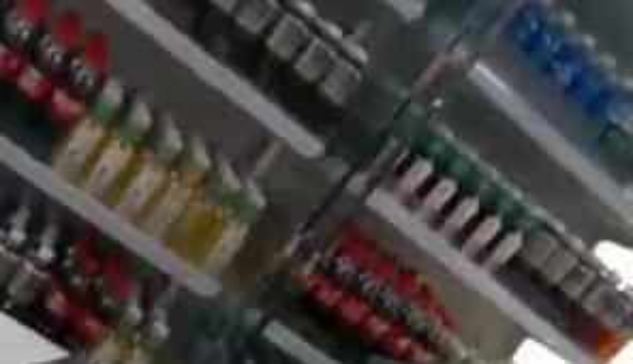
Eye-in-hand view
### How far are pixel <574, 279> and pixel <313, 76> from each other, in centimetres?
81.7 cm

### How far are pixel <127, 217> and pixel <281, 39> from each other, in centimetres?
46.3 cm

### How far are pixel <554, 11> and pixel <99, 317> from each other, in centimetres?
115.9 cm

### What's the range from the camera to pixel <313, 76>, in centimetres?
144.3 cm

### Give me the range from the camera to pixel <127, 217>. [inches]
53.4 in

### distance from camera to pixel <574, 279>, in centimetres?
177.5 cm

